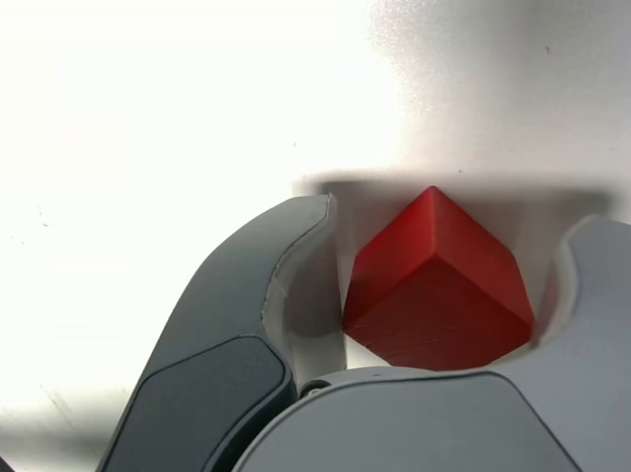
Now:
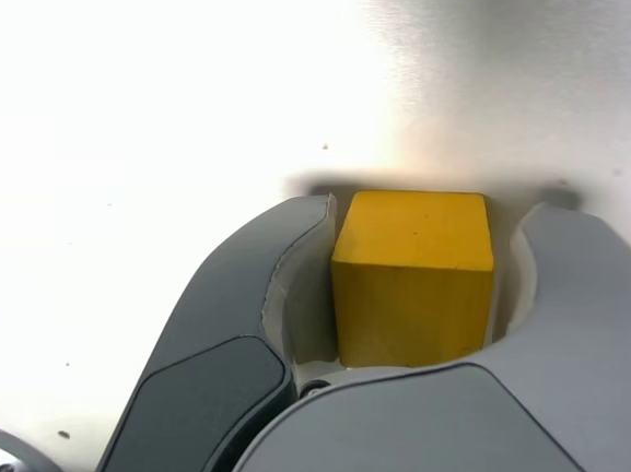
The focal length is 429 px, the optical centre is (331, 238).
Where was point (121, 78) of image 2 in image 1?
out of view
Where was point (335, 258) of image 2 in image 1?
moved
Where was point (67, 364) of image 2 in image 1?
out of view
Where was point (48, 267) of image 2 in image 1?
out of view
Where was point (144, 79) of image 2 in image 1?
out of view
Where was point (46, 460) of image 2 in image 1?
out of view
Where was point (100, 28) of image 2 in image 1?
out of view
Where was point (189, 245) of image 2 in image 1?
out of view
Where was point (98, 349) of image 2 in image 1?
out of view
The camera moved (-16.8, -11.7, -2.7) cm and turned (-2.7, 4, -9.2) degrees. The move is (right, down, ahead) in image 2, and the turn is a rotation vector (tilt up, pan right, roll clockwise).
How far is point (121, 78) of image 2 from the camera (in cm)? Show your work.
In image 1: out of view, so can't triangulate
Depth ≈ 13.5 cm
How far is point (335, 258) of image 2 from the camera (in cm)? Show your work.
In image 1: it moved, so can't triangulate
Depth ≈ 10.8 cm
